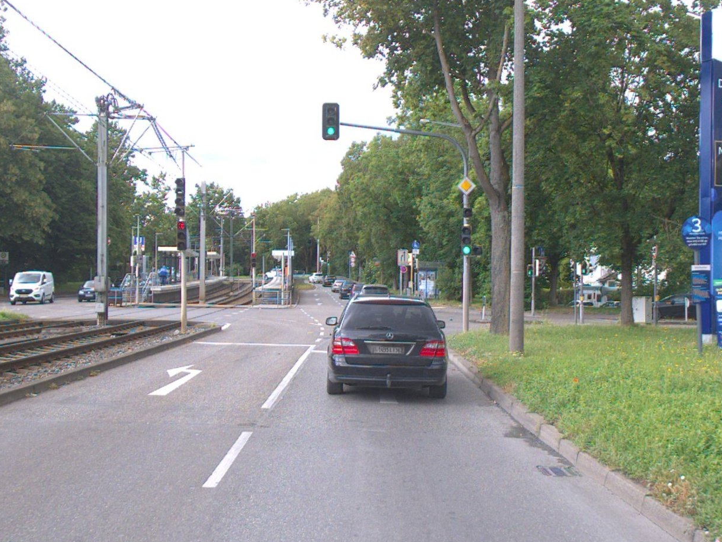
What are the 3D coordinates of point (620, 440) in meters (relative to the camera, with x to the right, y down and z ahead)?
(2.35, 1.46, 8.56)

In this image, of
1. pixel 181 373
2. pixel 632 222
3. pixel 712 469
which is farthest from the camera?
pixel 632 222

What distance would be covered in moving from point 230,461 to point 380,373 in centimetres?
438

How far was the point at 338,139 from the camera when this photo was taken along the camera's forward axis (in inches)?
1102

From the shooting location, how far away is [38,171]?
7770cm

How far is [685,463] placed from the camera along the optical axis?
277 inches

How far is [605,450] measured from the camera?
859 cm

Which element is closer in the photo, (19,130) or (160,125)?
(160,125)

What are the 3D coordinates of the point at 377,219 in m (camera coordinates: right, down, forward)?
(1.40, -4.01, 78.82)

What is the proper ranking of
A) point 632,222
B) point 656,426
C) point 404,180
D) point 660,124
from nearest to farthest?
point 656,426 → point 660,124 → point 632,222 → point 404,180

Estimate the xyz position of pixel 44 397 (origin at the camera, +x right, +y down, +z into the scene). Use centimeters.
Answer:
(-430, 164, 1297)

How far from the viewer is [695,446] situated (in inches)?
290

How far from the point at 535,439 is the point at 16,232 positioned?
230ft

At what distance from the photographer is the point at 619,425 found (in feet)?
30.0

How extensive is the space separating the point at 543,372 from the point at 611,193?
1508cm

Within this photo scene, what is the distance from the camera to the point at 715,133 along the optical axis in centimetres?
2172

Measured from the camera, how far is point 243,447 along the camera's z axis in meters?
9.47

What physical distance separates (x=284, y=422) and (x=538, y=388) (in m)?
3.68

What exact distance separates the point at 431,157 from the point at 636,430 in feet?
178

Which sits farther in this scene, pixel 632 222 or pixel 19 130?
pixel 19 130

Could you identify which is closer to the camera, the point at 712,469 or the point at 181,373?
the point at 712,469

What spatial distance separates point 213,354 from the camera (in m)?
21.1

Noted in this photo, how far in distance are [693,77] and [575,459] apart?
65.7 feet
